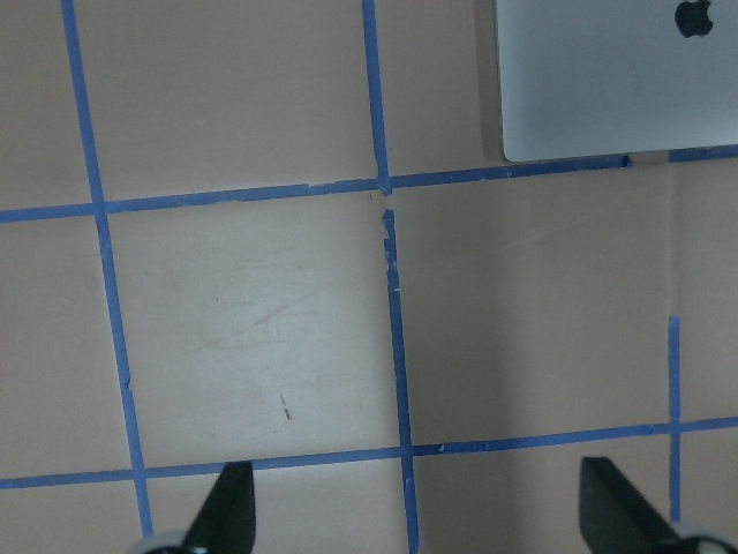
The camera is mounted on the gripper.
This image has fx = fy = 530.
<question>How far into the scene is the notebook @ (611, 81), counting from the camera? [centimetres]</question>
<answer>about 42.4 centimetres</answer>
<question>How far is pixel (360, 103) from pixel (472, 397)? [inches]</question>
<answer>about 10.6 inches</answer>
